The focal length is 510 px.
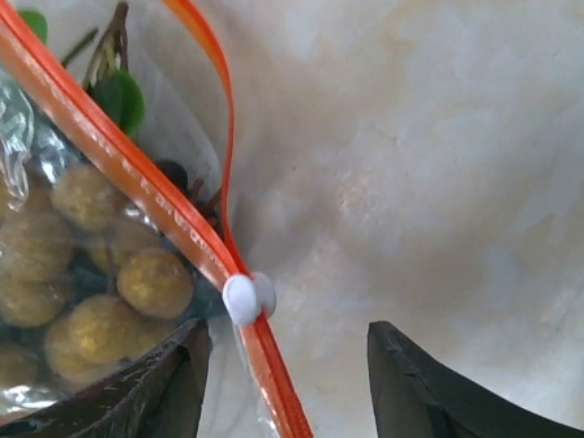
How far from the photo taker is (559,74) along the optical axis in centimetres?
18.6

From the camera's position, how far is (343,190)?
21.9 centimetres

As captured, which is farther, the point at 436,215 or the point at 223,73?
the point at 223,73

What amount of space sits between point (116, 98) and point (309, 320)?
0.399 ft

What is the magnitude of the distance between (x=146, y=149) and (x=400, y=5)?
133 millimetres

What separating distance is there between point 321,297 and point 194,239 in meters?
0.085

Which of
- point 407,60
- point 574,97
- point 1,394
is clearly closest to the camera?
point 1,394

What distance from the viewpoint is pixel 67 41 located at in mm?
264

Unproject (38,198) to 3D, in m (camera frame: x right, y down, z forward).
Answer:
(-0.081, -0.006, 0.165)

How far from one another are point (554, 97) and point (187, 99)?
0.510 ft

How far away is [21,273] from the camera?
15.9cm

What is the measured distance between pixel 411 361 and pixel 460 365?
0.117 meters

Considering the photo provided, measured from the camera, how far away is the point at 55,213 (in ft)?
0.537

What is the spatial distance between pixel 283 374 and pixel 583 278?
0.399 feet

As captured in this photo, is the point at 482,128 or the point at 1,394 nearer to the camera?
the point at 1,394

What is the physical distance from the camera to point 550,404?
19.5cm

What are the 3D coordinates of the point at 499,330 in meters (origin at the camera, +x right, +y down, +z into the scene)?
(0.083, 0.045, 0.200)

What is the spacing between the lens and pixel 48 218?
163 mm

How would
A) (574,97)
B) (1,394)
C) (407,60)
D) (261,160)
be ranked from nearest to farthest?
1. (1,394)
2. (574,97)
3. (407,60)
4. (261,160)

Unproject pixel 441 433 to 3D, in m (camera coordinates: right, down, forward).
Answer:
(0.022, 0.032, 0.074)

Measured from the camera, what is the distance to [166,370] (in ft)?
0.328

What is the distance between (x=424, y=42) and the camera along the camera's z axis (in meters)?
0.203
